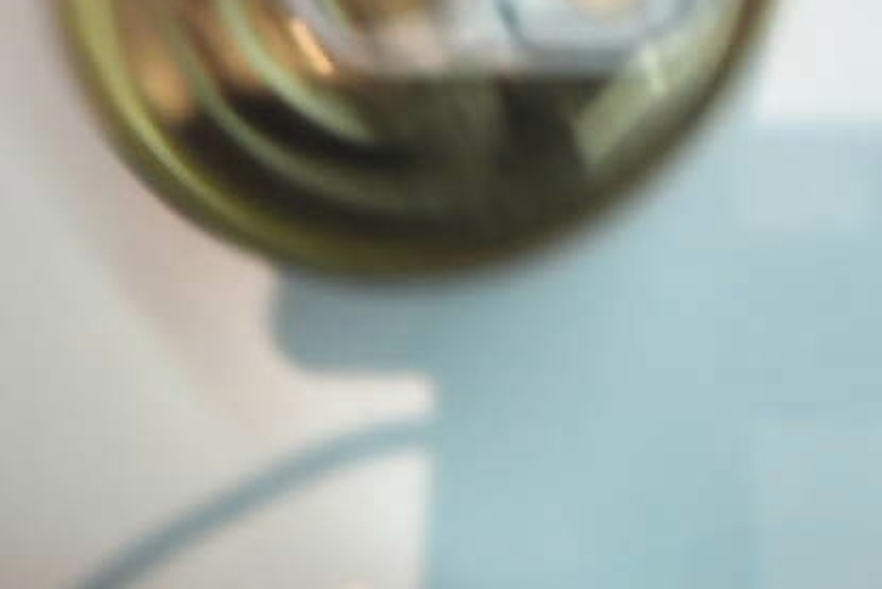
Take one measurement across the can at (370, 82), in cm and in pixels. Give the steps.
Actual size ≈ 4.8 cm
Opposite edges: (83, 82), (727, 82)
Size in pixels = 727 - 83 = 644 px
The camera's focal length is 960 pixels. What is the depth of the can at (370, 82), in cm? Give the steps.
Depth = focal length * actual size / size in pixels = 960 * 4.8 / 644 = 7.2 cm
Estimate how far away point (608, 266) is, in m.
0.106
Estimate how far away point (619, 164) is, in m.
0.072
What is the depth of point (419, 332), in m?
0.108
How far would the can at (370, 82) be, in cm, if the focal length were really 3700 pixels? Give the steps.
Depth = focal length * actual size / size in pixels = 3700 * 4.8 / 644 = 27.6 cm
